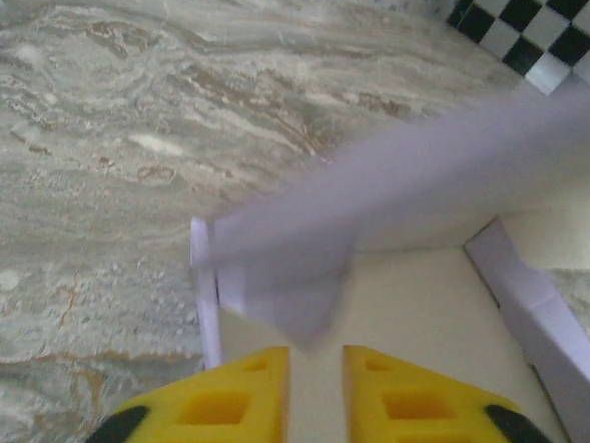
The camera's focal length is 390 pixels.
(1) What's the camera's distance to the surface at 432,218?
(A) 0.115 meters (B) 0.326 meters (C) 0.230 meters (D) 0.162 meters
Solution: C
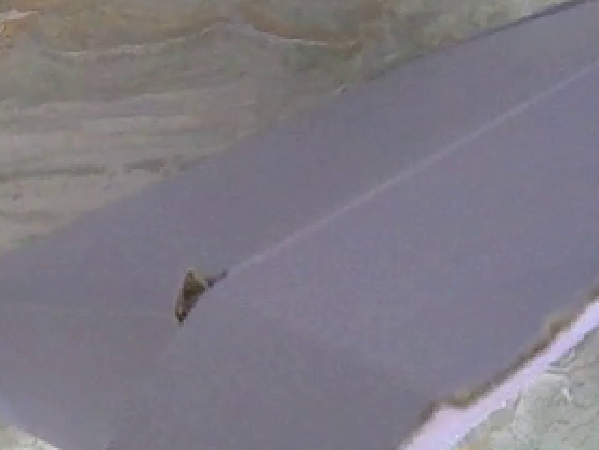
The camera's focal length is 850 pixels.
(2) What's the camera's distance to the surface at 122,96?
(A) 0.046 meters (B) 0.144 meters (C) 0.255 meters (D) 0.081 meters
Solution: C
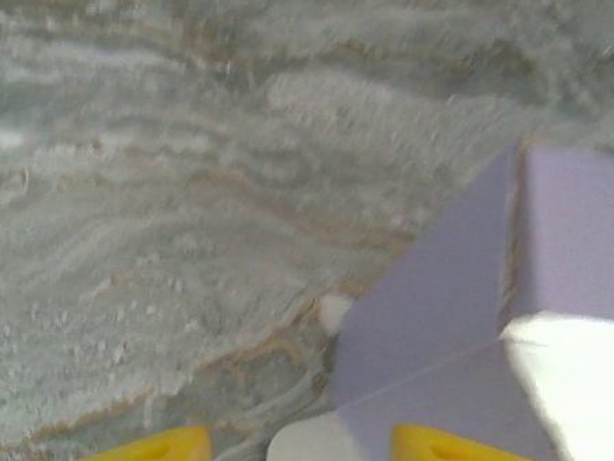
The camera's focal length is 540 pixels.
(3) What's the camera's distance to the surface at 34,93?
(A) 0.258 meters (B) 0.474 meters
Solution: A
